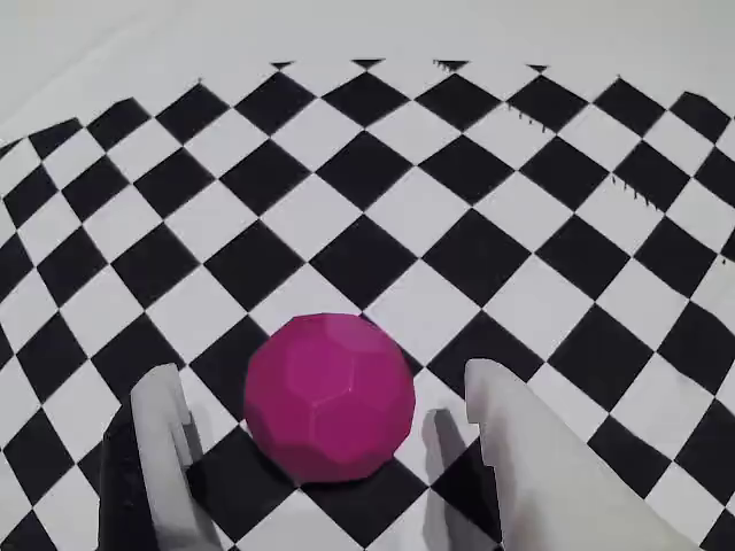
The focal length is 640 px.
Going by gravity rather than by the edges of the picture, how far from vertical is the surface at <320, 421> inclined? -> 56 degrees
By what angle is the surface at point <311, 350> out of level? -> 12 degrees
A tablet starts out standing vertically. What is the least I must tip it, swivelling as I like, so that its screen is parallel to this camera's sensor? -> 60 degrees
